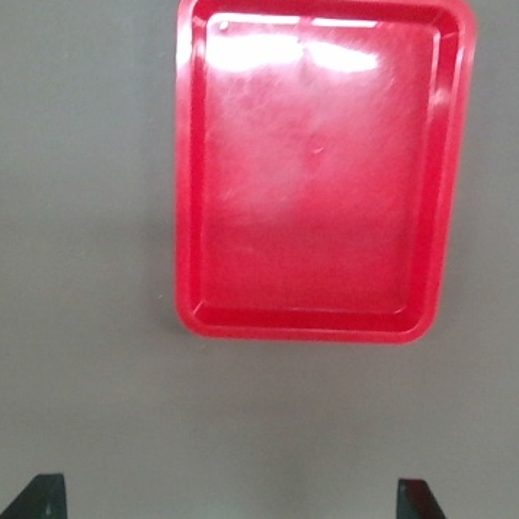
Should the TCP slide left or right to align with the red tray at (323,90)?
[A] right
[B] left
[A]
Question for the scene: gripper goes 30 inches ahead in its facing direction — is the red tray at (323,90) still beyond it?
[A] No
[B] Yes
[A]
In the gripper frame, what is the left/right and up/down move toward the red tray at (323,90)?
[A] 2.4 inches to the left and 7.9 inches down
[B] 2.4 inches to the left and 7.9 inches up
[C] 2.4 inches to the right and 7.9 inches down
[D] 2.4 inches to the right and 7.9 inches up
[D]
